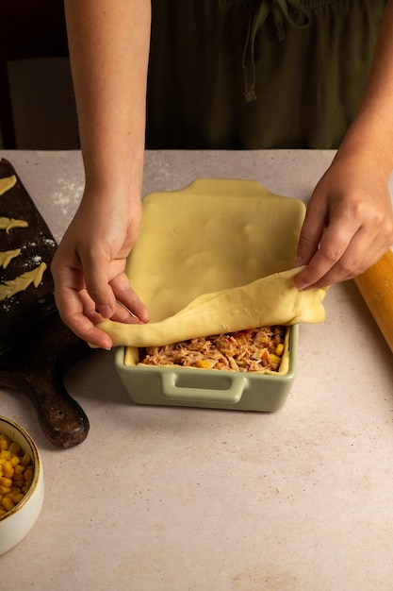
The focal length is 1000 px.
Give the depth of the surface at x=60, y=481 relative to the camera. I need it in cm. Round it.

93

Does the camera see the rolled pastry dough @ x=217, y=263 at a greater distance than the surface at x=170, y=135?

Nope

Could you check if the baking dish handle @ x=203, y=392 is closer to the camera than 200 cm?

Yep

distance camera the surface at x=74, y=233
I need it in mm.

925

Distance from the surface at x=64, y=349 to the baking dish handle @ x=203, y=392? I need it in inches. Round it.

7

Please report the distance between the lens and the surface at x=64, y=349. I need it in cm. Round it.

101

